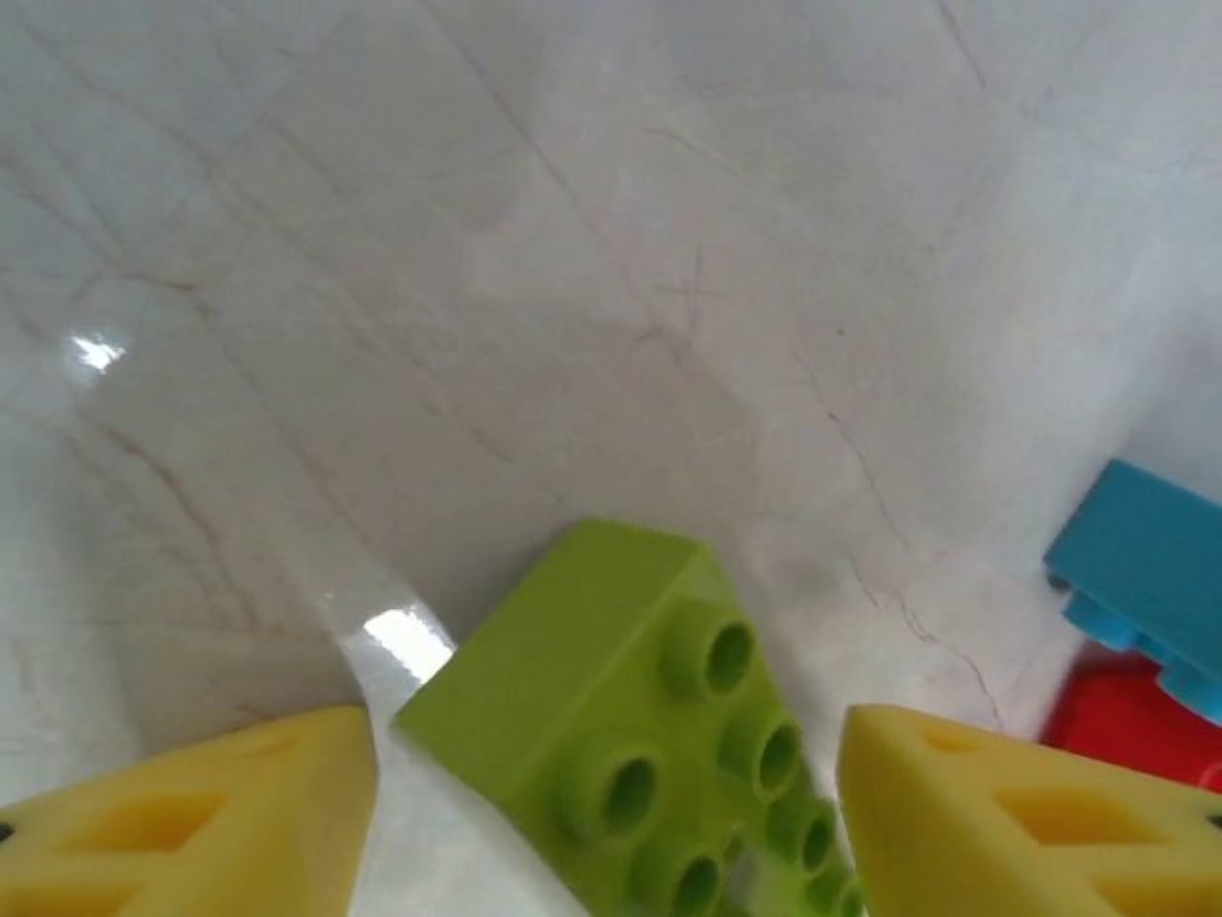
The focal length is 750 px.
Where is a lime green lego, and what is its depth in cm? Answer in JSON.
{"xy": [608, 711], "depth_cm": 6.8}
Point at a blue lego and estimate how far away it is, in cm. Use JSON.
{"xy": [1138, 549], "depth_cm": 10.4}
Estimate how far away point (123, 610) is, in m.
0.08
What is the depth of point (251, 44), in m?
0.06
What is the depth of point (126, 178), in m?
0.06
